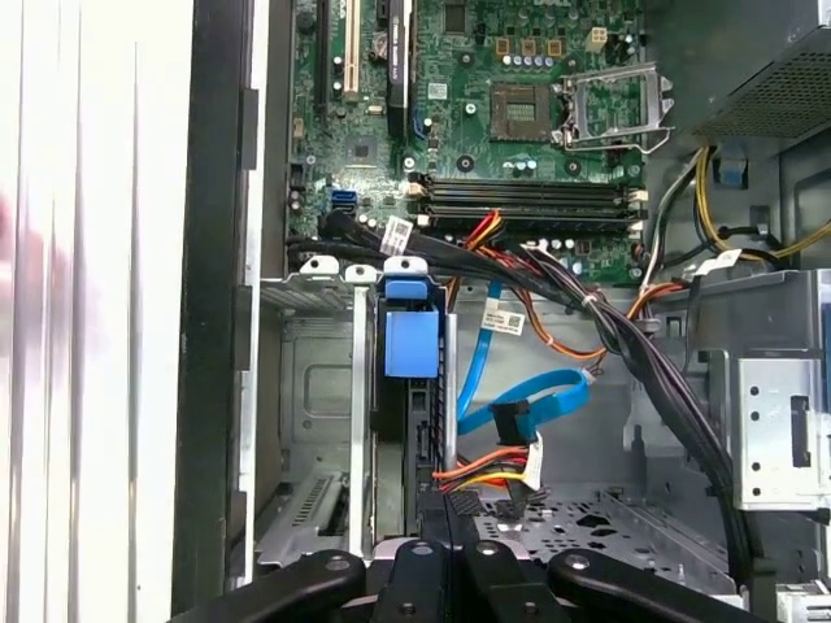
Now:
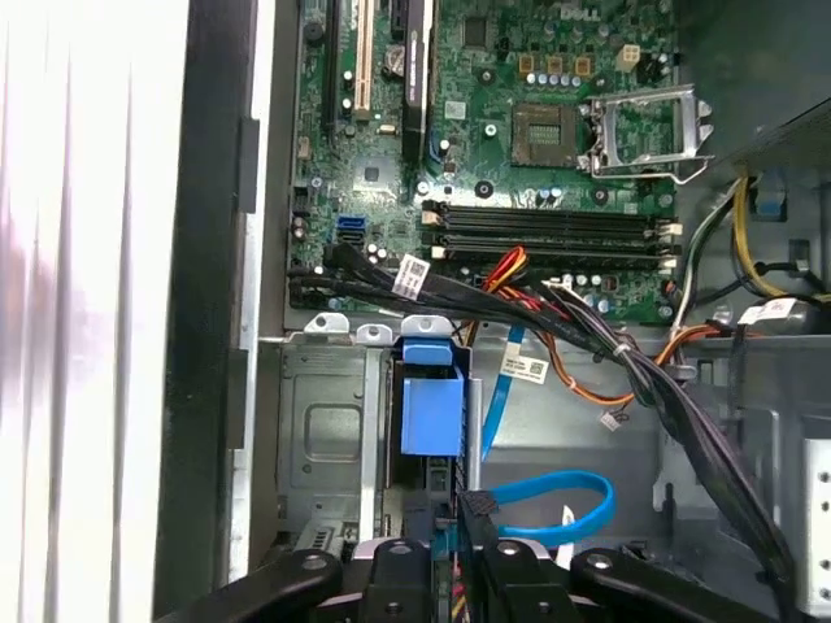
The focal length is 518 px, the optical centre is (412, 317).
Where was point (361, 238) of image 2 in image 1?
[353, 209]
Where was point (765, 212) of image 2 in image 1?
[728, 181]
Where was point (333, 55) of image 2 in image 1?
[323, 41]
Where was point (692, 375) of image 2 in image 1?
[658, 327]
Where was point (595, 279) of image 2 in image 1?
[569, 243]
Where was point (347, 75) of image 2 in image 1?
[337, 60]
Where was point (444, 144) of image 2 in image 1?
[428, 122]
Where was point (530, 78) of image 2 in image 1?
[506, 60]
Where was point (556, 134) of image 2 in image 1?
[531, 111]
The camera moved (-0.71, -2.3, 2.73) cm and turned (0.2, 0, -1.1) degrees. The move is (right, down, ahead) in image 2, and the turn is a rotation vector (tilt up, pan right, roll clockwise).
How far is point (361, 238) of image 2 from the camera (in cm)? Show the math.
Same point in image 1: (353, 209)
Lens distortion: small
With the camera's turn undone = (353, 209) rotated by (-0.2, 0, 1.1) degrees = (355, 210)
Disparity in y = 210 - 238 = -28 px
Pixels from centre = 210 - 317 = -107 px
Depth = (focal length * move down - pixels from centre * move ahead) / disparity = (518 * (-2.3) - (-107) * 2.73) / (-28) = (-1191.4 - (-292.11)) / (-28) = -899.29 / (-28) = 32.1 cm
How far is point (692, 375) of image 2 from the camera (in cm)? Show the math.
Same point in image 1: (658, 327)
Lens distortion: small
With the camera's turn undone = (658, 327) rotated by (-0.2, 0, 1.1) degrees = (658, 334)
Disparity in y = 334 - 375 = -41 px
Pixels from centre = 334 - 317 = 17 px
Depth = (focal length * move down - pixels from centre * move ahead) / disparity = (518 * (-2.3) - 17 * 2.73) / (-41) = (-1191.4 - 46.41) / (-41) = -1237.81 / (-41) = 30.2 cm
